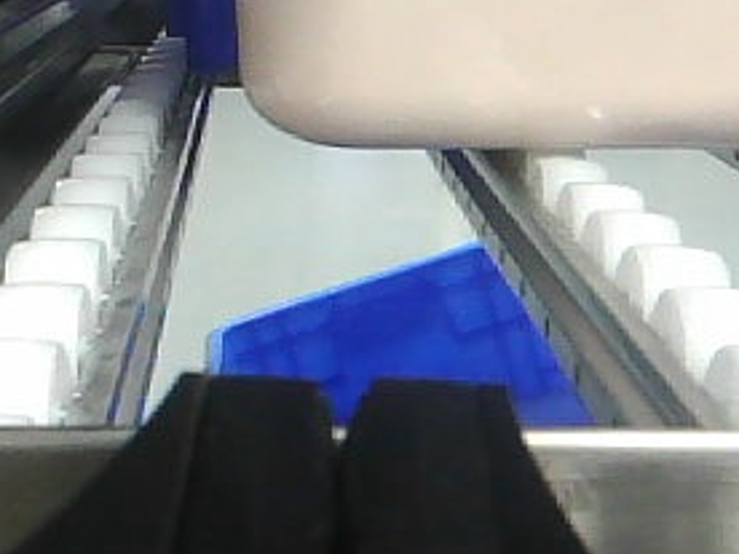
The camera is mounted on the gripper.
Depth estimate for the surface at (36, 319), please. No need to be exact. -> Approximately 28 centimetres
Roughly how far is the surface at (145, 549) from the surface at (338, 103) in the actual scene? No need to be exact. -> Approximately 37 centimetres
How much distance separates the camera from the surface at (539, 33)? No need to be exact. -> Approximately 43 centimetres
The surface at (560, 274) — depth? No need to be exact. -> Approximately 37 centimetres
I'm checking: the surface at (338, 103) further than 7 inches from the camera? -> Yes
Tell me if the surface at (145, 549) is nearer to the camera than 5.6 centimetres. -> No
